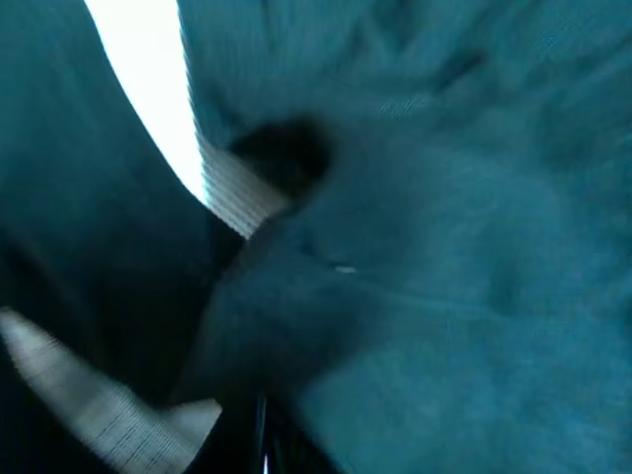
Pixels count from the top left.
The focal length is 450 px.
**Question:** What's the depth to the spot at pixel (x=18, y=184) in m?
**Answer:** Around 0.121m.

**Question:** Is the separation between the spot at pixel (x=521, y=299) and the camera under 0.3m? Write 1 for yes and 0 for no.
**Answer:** 1

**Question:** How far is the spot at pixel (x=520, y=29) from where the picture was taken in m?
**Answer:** Close to 0.202m.

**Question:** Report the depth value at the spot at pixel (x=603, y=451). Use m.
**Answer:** The depth is 0.195m.

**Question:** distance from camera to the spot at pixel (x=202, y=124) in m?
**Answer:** About 0.145m from the camera.

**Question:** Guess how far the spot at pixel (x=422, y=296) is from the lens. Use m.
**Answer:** 0.173m, roughly.

